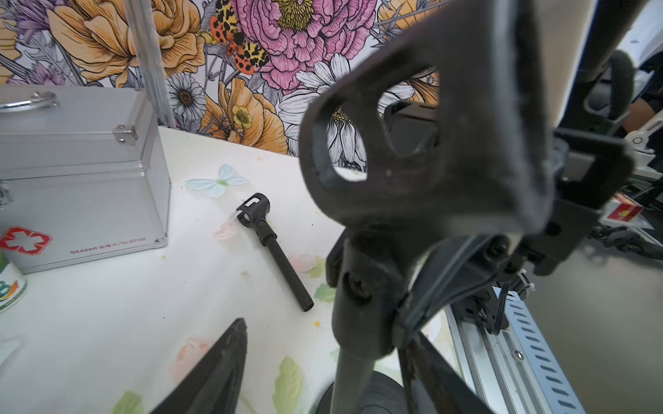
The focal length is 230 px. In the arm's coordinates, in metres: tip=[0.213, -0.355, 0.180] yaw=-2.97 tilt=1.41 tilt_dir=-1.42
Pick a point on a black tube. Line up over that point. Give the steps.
Black tube: at (305, 301)
Going straight down, the gripper lands at: (324, 331)
Gap right in the image ≈ 0.002 m
Gap up in the image ≈ 0.118 m
Image right, in the arm's axes = (cos(yaw), sin(yaw)) = (cos(-2.97), sin(-2.97)) = (-0.985, -0.171)
Image up, in the arm's axes = (-sin(yaw), cos(yaw)) = (0.171, -0.985)
Move = gap right * image right + gap up * image up = 0.002 * (-0.985, -0.171) + 0.118 * (0.171, -0.985) = (0.018, -0.117) m
Target = tip + move = (0.213, -0.355) + (0.018, -0.117) = (0.231, -0.472) m
Distance to move = sqrt(0.018^2 + (-0.117)^2) = 0.118 m
Lined up before the move (within 0.02 m)? 0.118 >= 0.02, so no
